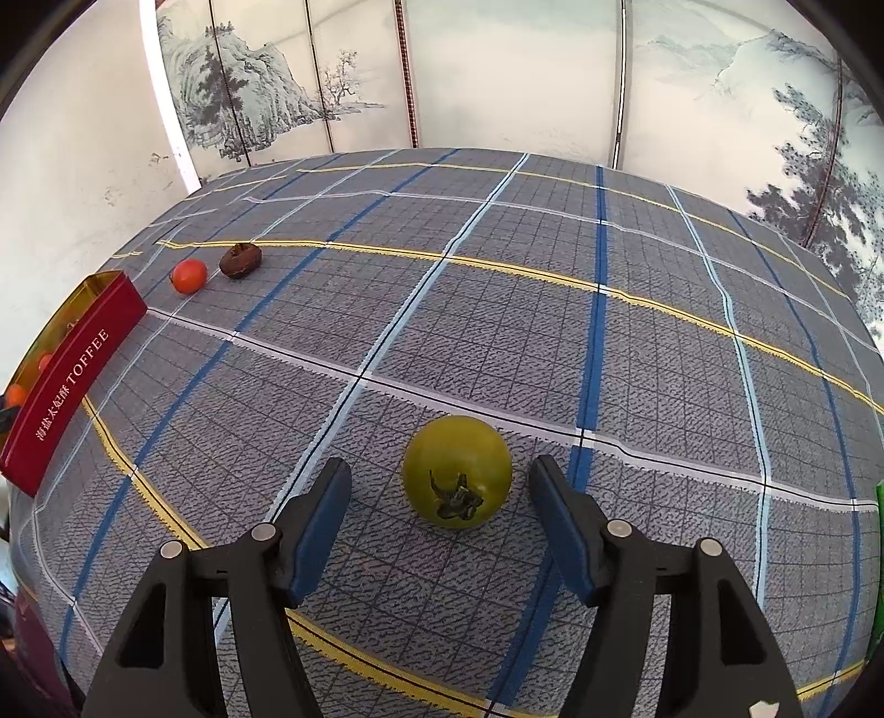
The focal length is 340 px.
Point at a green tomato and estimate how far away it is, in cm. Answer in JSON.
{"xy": [458, 470], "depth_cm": 9.8}
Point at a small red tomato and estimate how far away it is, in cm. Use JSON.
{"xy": [189, 274], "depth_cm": 22.5}
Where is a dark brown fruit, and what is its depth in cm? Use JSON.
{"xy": [240, 259], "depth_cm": 23.2}
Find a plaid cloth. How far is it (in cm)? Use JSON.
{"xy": [496, 310], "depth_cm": 18.6}
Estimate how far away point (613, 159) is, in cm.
57.6
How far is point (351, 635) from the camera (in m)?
0.089
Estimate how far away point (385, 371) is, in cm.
16.3
